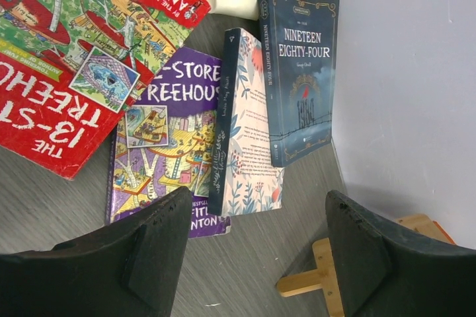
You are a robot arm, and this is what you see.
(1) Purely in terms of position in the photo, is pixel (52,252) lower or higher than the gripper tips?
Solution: lower
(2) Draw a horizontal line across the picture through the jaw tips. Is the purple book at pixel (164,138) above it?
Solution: yes
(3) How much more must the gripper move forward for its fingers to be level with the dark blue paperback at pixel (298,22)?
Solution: about 285 mm
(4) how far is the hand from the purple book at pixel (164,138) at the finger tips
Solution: about 163 mm
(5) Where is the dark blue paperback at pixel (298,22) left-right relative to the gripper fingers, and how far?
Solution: right: 49 mm
